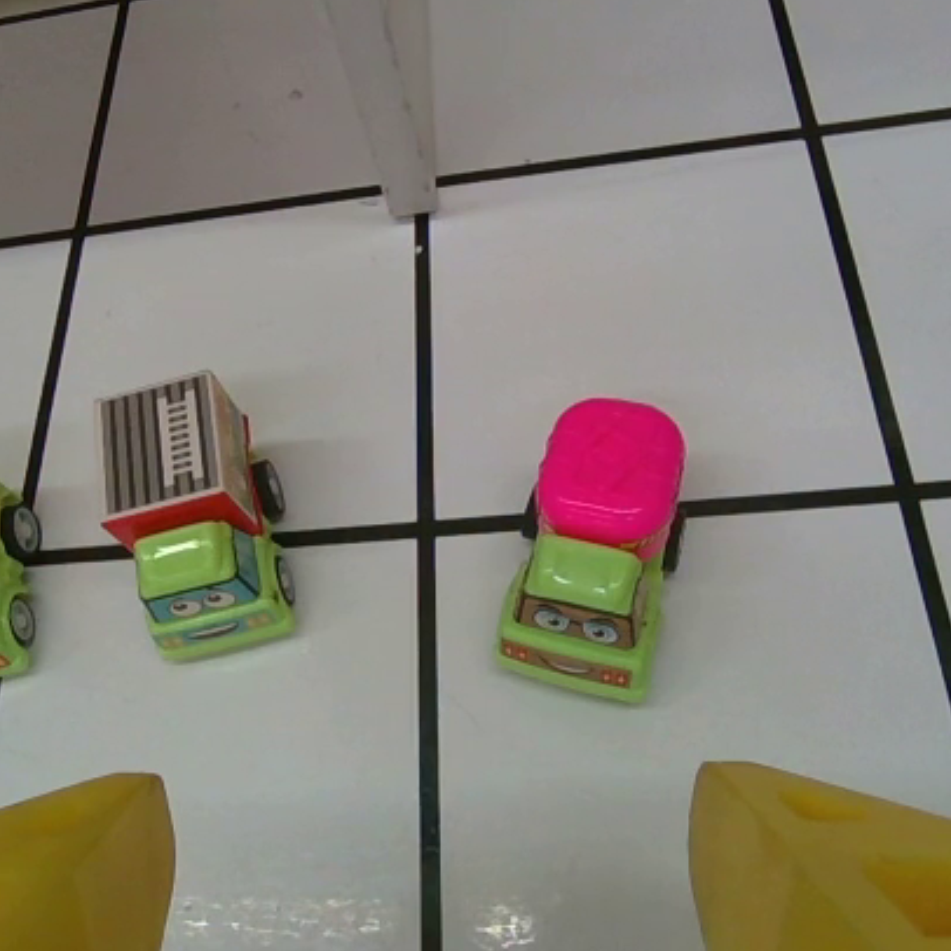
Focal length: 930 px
Operator: After img = np.flipud(img), which side of the white shelf leg at x=373, y=48 is the magenta-topped truck at x=603, y=544 on, left or right?
Robot: Right
Operator: From this camera angle, which side of the magenta-topped truck at x=603, y=544 should you search to find the white shelf leg at x=373, y=48: right or left?
Robot: Left
